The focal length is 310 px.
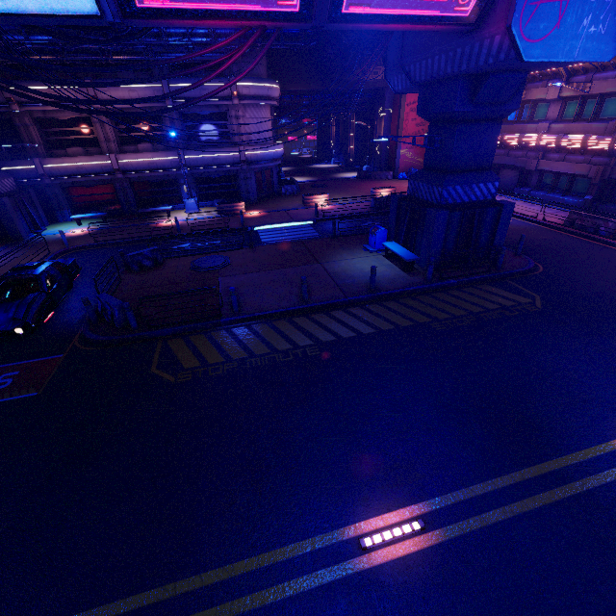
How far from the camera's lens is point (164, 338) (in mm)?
10859

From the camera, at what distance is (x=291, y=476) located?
21.0ft

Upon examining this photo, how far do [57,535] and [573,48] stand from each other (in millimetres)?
17199

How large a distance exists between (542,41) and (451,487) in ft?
38.8

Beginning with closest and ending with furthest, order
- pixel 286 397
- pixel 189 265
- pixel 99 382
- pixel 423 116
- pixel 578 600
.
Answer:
pixel 578 600, pixel 286 397, pixel 99 382, pixel 423 116, pixel 189 265

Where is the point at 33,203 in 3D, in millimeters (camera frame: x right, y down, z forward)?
(-20729, -7878, 23234)

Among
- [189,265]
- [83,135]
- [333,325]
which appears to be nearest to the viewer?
[333,325]

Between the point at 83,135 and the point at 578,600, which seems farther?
the point at 83,135

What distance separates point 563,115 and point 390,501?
29.5 meters

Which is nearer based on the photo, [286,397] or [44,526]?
[44,526]

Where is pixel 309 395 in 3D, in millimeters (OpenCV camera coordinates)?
(39, 2349, 8305)

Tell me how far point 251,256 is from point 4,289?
10.0 metres

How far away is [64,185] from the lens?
24.4 metres

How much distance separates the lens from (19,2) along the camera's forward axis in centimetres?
663

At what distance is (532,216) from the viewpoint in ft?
68.9

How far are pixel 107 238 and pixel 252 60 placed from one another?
17593 mm

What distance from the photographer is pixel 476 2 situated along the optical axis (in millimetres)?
8570

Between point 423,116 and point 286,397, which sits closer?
point 286,397

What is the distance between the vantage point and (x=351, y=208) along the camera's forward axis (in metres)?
25.3

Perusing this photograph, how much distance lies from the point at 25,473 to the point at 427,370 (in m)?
10.1

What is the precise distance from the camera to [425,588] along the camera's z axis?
4.79m

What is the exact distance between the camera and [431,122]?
1376cm

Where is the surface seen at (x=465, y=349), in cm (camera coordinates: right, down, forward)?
(493, 131, 966)
